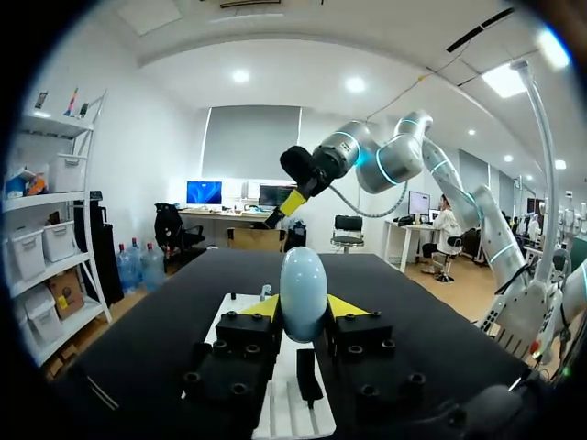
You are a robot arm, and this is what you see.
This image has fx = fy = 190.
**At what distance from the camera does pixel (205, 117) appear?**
2.61 m.

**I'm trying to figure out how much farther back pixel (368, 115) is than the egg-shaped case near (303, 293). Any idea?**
2.60 m.

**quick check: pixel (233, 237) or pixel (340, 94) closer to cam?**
Pixel (233, 237).

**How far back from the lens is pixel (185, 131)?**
2.46 m.

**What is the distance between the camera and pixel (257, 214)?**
2.24 m.

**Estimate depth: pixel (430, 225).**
2.38 m.

